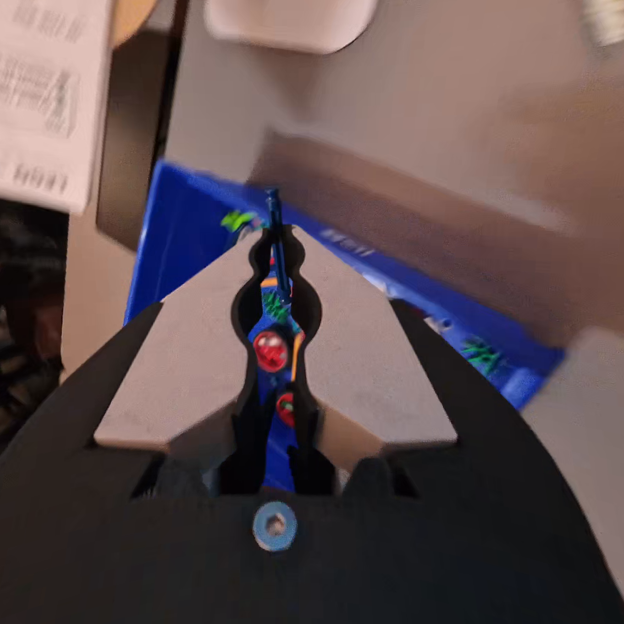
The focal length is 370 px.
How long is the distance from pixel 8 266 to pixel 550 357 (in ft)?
7.077

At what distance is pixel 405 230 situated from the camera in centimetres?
29.3

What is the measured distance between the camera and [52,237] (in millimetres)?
1820

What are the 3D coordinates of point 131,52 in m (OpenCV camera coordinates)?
(-0.204, -0.293, 0.366)

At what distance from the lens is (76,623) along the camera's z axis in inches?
1.70

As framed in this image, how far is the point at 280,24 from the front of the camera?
11.17 inches

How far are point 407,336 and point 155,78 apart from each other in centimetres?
42.4

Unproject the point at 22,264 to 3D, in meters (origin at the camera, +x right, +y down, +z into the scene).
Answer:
(-1.447, -0.241, 1.697)

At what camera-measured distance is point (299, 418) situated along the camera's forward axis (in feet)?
0.259

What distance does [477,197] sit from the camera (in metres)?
0.265

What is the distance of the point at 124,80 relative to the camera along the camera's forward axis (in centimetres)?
38.1

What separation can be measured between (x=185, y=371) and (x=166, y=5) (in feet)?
1.414

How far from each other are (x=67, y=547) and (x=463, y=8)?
0.325 meters

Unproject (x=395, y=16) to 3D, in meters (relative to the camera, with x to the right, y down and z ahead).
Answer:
(0.060, -0.216, 0.251)

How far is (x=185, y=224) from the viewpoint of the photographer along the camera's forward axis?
0.317 metres

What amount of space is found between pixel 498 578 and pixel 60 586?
0.052 m

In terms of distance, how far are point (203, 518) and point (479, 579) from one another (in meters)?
0.035

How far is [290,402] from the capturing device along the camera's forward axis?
370 millimetres
